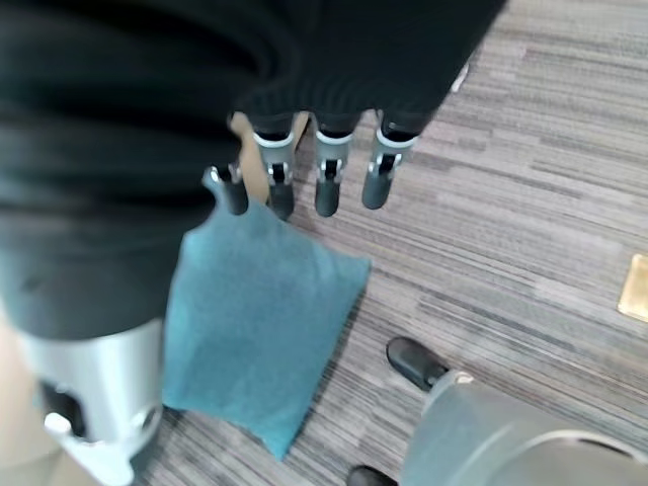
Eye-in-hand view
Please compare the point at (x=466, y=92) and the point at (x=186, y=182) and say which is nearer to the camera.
Closer: the point at (x=186, y=182)

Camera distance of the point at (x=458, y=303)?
Its depth is about 53.9 centimeters.

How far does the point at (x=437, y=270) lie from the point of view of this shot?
Around 56.2 centimeters.

